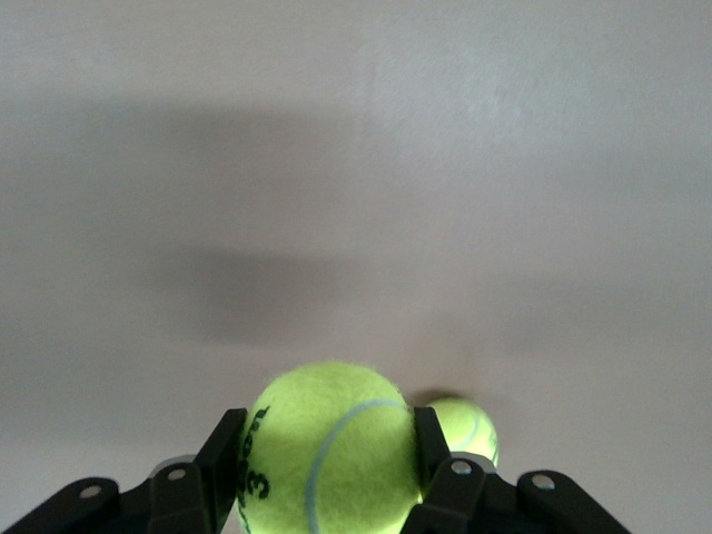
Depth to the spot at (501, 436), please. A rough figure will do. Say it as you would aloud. Three hundred sixty-seven millimetres.
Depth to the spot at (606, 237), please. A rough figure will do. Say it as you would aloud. Three hundred eight millimetres.
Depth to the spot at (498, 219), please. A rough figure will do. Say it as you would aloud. Three hundred one millimetres.
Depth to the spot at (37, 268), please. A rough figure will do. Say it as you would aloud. Three hundred four millimetres.
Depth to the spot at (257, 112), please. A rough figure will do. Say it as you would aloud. Two hundred seventy-three millimetres.
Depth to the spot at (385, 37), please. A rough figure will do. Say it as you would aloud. Two hundred sixty-one millimetres.
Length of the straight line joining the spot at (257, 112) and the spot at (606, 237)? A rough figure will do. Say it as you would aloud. Two hundred fifty-seven millimetres.
